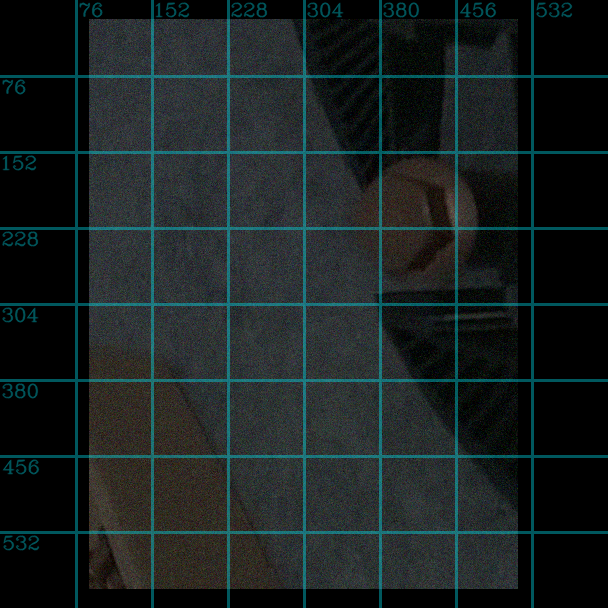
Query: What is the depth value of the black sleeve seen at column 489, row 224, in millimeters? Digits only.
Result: 135
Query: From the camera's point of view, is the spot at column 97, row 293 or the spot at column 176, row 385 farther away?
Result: spot at column 97, row 293
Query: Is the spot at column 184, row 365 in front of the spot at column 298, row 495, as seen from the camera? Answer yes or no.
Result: no
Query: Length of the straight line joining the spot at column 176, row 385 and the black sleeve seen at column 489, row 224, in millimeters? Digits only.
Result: 274
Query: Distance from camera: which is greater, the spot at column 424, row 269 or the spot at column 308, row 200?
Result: spot at column 308, row 200
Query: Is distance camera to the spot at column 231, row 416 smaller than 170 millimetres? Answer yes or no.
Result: no
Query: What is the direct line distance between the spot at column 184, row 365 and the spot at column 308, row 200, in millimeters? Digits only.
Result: 103
